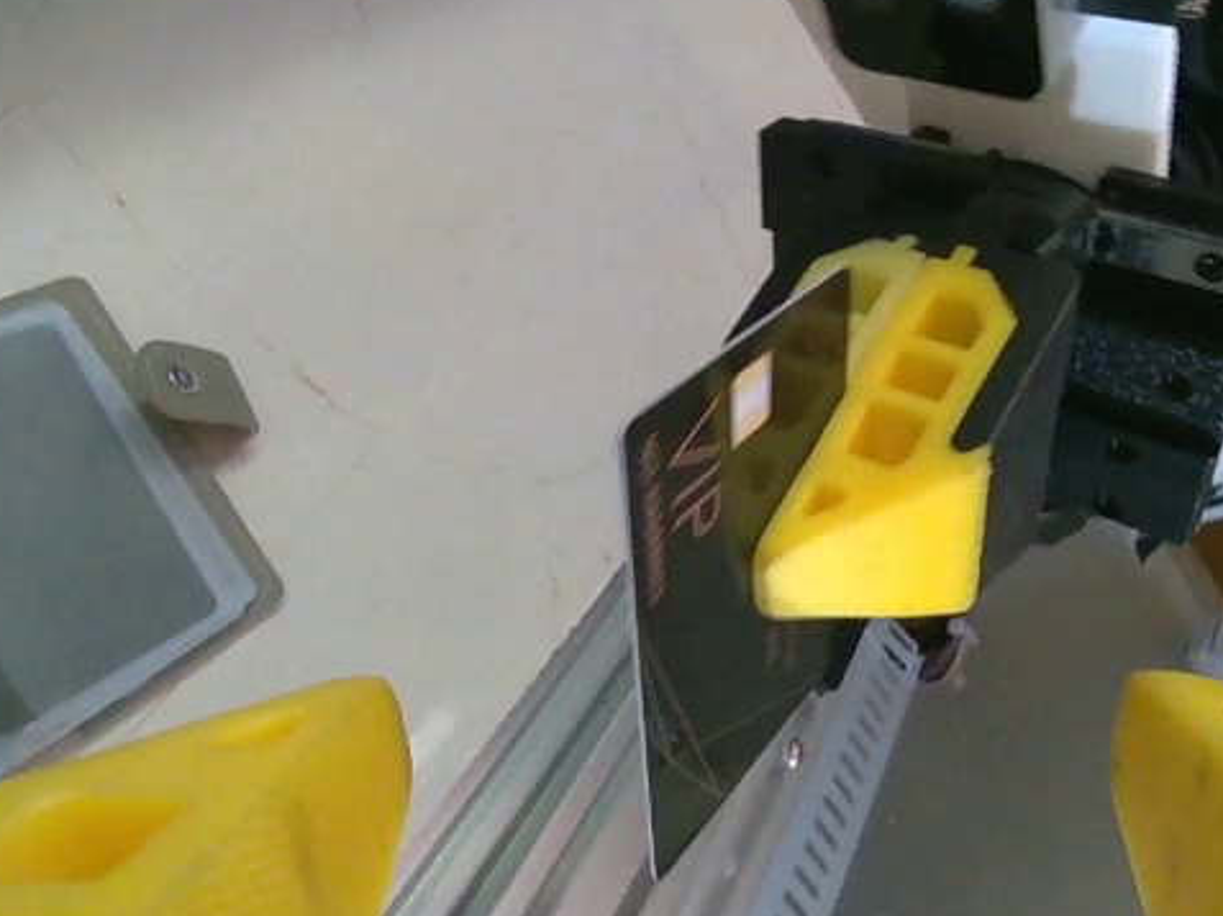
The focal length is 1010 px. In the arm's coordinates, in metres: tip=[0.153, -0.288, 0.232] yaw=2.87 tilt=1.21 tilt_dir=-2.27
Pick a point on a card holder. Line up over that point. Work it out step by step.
Card holder: at (62, 506)
Where the gripper would land: (28, 880)
Error right in the image ~ -0.022 m, ignoring height (the point only appears right of the landing spot because of the viewpoint)
Error up in the image ~ 0.079 m
Image right, in the arm's axes = (cos(yaw), sin(yaw)) = (cos(2.87), sin(2.87)) = (-0.963, 0.268)
Image up, in the arm's axes = (-sin(yaw), cos(yaw)) = (-0.268, -0.963)
Move = error right * image right + error up * image up = -0.022 * (-0.963, 0.268) + 0.079 * (-0.268, -0.963) = (0.000, -0.082) m
New position = tip + move = (0.153, -0.288) + (0.000, -0.082) = (0.153, -0.370) m
Length of the move = sqrt(0.000**2 + (-0.082)**2) = 0.082 m
Lined up before moving (within 0.02 m)? 0.082 >= 0.02, so no
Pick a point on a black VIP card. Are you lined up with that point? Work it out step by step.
Black VIP card: at (703, 635)
Where the gripper would land: (28, 880)
Error right in the image ~ 0.029 m
Error up in the image ~ 0.023 m
Image right, in the arm's axes = (cos(yaw), sin(yaw)) = (cos(2.87), sin(2.87)) = (-0.963, 0.268)
Image up, in the arm's axes = (-sin(yaw), cos(yaw)) = (-0.268, -0.963)
Move = error right * image right + error up * image up = 0.029 * (-0.963, 0.268) + 0.023 * (-0.268, -0.963) = (-0.034, -0.014) m
New position = tip + move = (0.153, -0.288) + (-0.034, -0.014) = (0.119, -0.302) m
Length of the move = sqrt((-0.034)**2 + (-0.014)**2) = 0.037 m
Lined up (within 0.02 m)? 0.037 >= 0.02, so no
